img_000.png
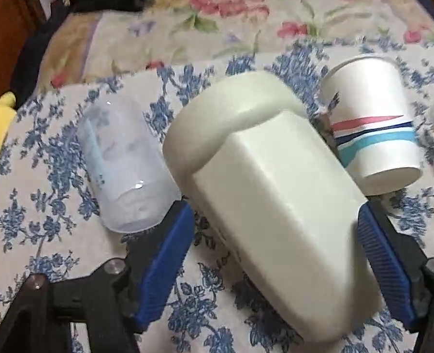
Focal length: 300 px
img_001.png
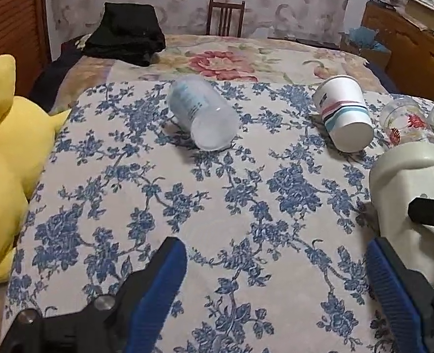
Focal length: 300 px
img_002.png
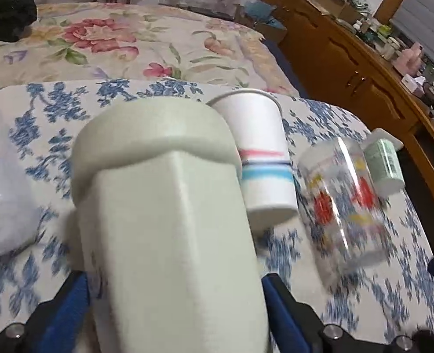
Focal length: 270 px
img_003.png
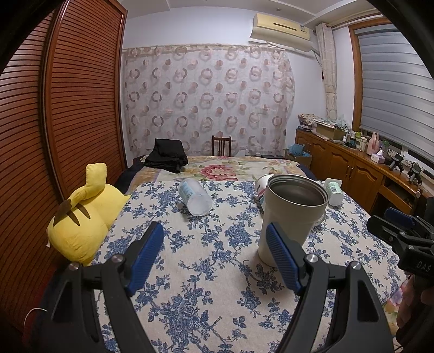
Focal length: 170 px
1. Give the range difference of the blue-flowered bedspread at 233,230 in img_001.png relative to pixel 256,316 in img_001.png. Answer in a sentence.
The depth gap between pixel 256,316 in img_001.png and the farther blue-flowered bedspread at 233,230 in img_001.png is 5.7 centimeters.
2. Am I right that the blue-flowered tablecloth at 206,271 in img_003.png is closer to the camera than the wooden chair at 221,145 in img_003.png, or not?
Yes.
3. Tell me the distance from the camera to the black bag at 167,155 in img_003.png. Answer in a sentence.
From the lens, the black bag at 167,155 in img_003.png is about 125.0 centimeters away.
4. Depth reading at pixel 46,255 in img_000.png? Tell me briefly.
Pixel 46,255 in img_000.png is at a depth of 20.6 centimeters.
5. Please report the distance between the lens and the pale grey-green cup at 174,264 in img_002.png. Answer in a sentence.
The range from the camera to the pale grey-green cup at 174,264 in img_002.png is 8.2 centimeters.
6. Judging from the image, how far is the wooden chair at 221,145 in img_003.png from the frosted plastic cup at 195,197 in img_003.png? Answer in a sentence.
The segment joining the wooden chair at 221,145 in img_003.png and the frosted plastic cup at 195,197 in img_003.png has a length of 189.1 centimeters.
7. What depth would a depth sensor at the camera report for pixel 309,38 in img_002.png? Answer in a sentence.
The distance from the camera to pixel 309,38 in img_002.png is 148.6 centimeters.
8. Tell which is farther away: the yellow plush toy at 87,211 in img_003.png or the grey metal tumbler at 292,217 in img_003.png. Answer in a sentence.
Checking the yellow plush toy at 87,211 in img_003.png against the grey metal tumbler at 292,217 in img_003.png, the farther from the camera turns out to be the yellow plush toy.
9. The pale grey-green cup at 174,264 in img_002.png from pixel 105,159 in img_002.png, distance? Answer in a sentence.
The vector from the pale grey-green cup at 174,264 in img_002.png to pixel 105,159 in img_002.png has a length of 4.5 centimeters.
